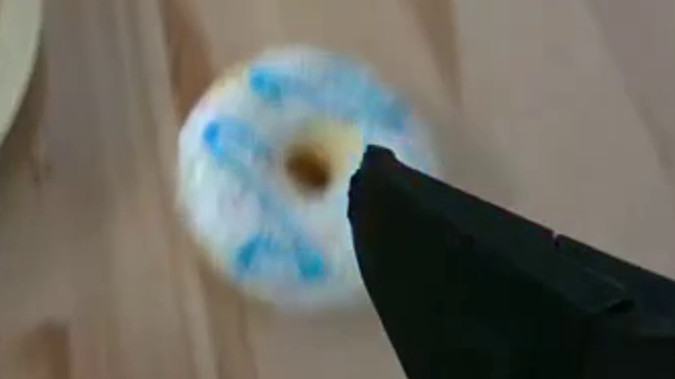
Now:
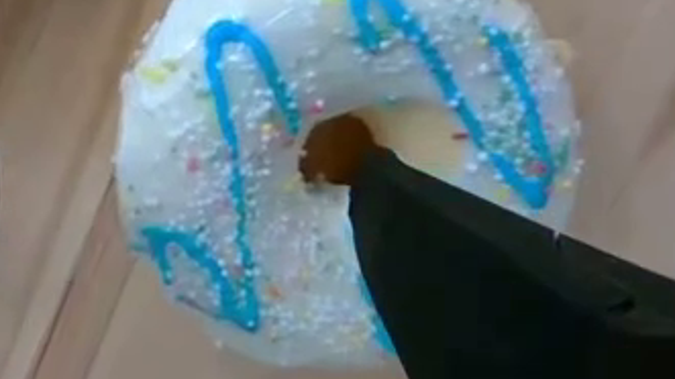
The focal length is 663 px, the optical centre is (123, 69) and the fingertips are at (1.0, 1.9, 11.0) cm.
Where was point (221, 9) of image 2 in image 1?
[202, 121]
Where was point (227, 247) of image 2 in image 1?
[280, 233]
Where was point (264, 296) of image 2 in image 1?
[317, 250]
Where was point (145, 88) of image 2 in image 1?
[190, 181]
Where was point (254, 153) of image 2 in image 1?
[259, 181]
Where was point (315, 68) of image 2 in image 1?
[260, 126]
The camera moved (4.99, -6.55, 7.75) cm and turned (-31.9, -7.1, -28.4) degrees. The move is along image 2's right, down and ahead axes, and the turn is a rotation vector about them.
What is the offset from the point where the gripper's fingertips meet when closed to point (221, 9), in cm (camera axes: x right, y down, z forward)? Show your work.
In image 1: (202, 121)
Lens distortion: small
Without the rotation = (202, 121) rotated by (31.9, 7.1, 28.4) degrees = (358, -200)
Parallax in y = -200 − 9 = -209 px
Pixels from centre = -200 − 69 = -269 px
Depth = (focal length × move down − pixels from centre × move ahead) / parallax = (663 × (-6.55) − (-269) × 7.75) / (-209) = (-4342.65 − (-2084.75)) / (-209) = -2257.9 / (-209) = 10.8 cm
Right of the camera = (x − centre x) × depth / focal length = (221 − 123) × 10.8 / 663 = 1.6 cm
Down from the camera = (y − centre y) × depth / focal length = (9 − 69) × 10.8 / 663 = -1.0 cm
Offset = (right, down, depth) − fingertips = (1.6, -1.0, 10.8) − (1.0, 1.9, 11.0) = (0.6, -2.9, -0.2) cm
Is that point where the fingertips would close? no
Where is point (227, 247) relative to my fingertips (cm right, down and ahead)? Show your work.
In image 1: (280, 233)
Lens distortion: small
Without the rotation = (280, 233) rotated by (31.9, 7.1, 28.4) degrees = (358, -52)
Parallax in y = -52 − 247 = -299 px
Pixels from centre = -52 − 69 = -121 px
Depth = (focal length × move down − pixels from centre × move ahead) / parallax = (663 × (-6.55) − (-121) × 7.75) / (-299) = (-4342.65 − (-937.75)) / (-299) = -3404.9 / (-299) = 11.4 cm
Right of the camera = (x − centre x) × depth / focal length = (227 − 123) × 11.4 / 663 = 1.8 cm
Down from the camera = (y − centre y) × depth / focal length = (247 − 69) × 11.4 / 663 = 3.1 cm
Offset = (right, down, depth) − fingertips = (1.8, 3.1, 11.4) − (1.0, 1.9, 11.0) = (0.8, 1.2, 0.4) cm
Is that point where the fingertips would close? maybe
